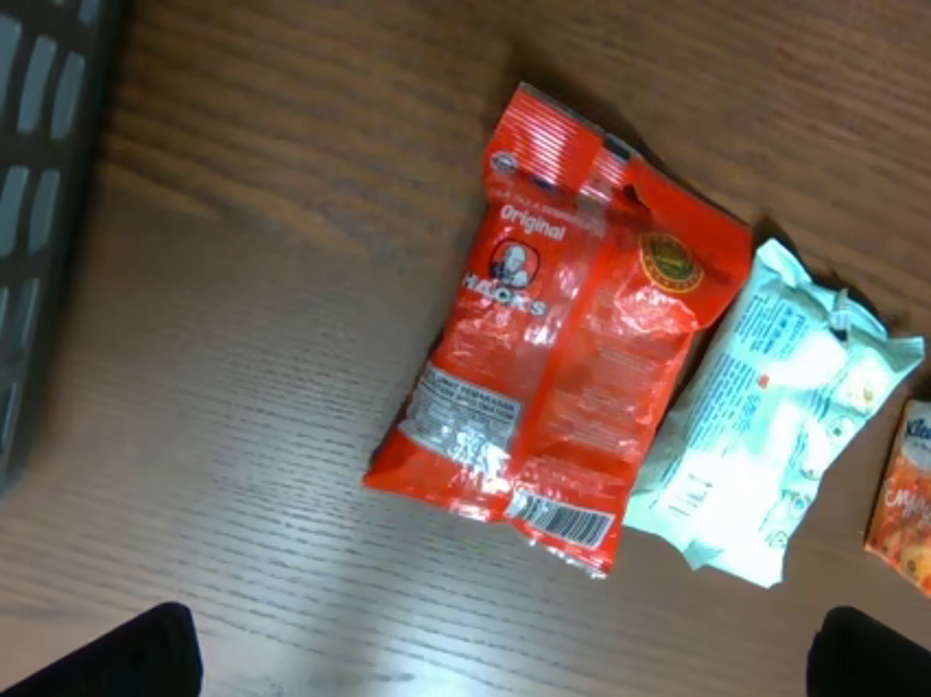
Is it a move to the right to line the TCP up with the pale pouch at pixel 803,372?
yes
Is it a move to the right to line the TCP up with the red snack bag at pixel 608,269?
yes
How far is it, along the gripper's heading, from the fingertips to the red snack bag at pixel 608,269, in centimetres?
roughly 18 cm
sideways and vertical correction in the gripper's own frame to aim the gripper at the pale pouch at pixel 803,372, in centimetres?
right: 12 cm, down: 4 cm
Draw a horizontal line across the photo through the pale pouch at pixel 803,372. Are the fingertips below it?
yes
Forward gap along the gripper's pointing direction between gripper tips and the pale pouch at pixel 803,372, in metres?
roughly 0.19 m
